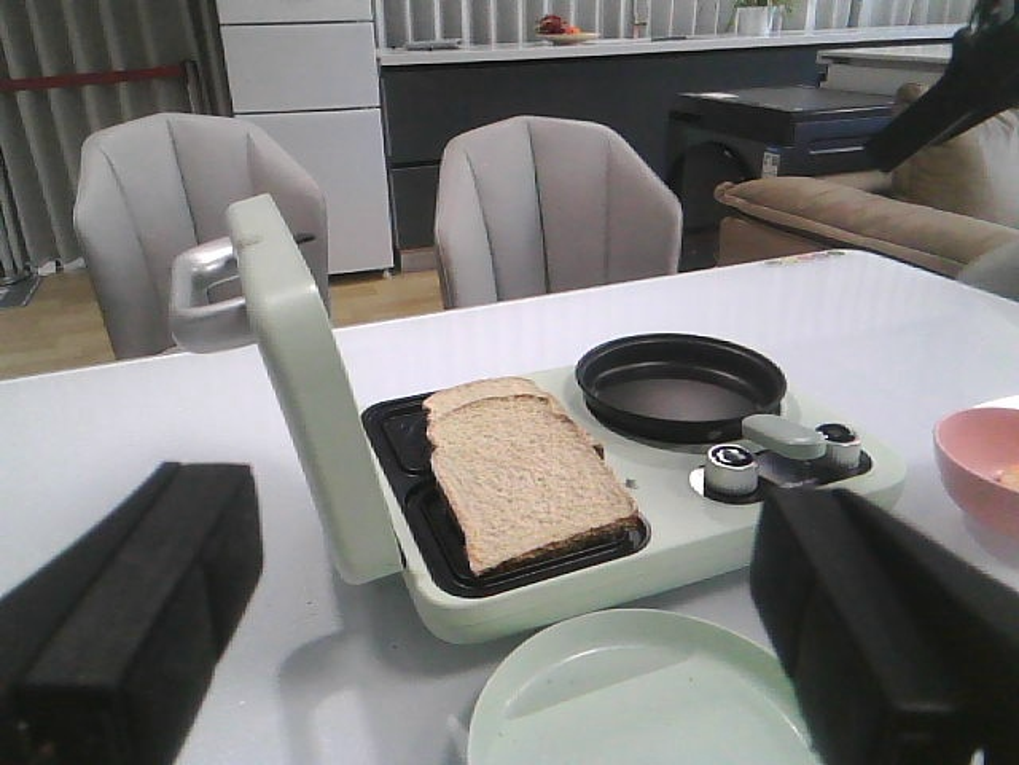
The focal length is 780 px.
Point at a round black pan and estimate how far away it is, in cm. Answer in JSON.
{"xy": [677, 389], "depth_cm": 65.2}
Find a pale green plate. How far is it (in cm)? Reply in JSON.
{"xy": [616, 686], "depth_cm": 43.2}
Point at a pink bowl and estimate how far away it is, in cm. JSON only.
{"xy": [975, 439], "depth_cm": 59.0}
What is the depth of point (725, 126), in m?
2.299
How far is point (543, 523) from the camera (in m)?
0.459
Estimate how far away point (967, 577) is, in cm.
7.8
